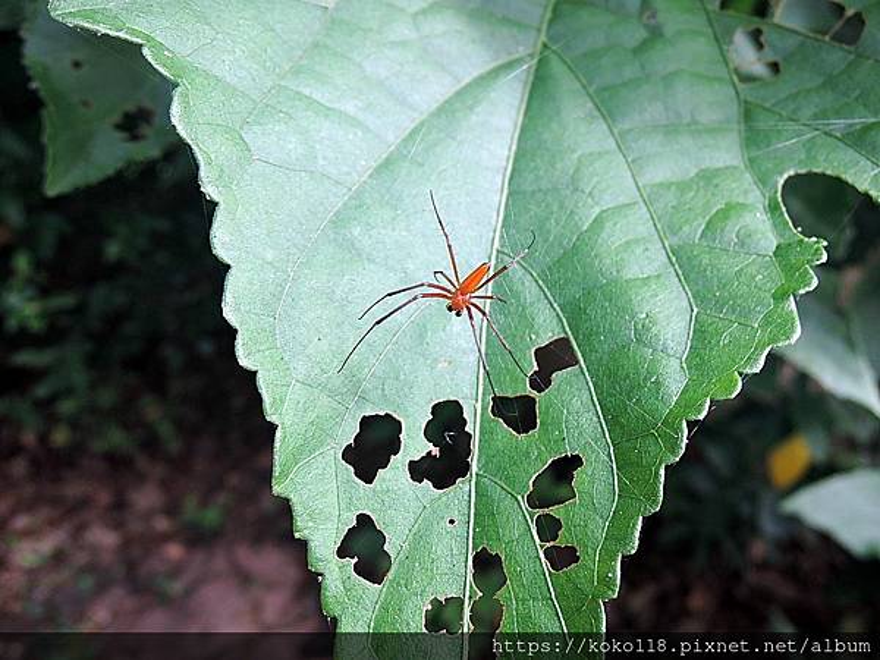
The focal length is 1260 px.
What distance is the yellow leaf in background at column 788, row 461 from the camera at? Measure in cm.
82.1 centimetres.

